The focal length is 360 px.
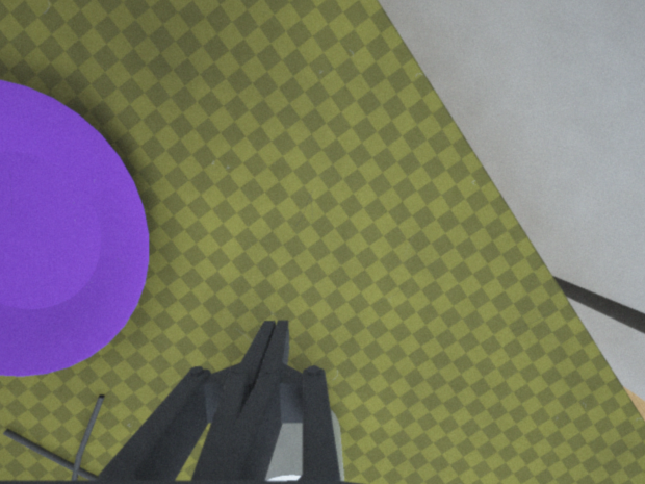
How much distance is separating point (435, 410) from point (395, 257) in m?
0.130

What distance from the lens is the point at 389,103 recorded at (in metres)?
0.246

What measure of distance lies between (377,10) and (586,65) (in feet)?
0.632

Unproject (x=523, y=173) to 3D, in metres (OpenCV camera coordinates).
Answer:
(0.280, -0.095, 0.495)

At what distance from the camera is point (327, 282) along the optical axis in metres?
0.267

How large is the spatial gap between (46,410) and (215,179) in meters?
0.228

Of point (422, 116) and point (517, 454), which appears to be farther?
point (517, 454)

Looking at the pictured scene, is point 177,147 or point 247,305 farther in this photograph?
point 247,305

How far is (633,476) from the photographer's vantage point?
11.74 inches

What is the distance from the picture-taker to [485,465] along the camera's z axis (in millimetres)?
295

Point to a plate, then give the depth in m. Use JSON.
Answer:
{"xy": [58, 235], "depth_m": 0.255}

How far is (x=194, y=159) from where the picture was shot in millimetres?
251

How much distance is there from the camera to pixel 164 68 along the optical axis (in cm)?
24.1

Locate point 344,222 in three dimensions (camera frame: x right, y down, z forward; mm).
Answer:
(16, -14, 260)

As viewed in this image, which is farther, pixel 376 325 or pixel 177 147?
pixel 376 325

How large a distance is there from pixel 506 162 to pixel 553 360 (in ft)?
1.083

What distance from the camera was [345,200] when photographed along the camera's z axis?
25.7 centimetres

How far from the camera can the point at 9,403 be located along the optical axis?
0.925 ft
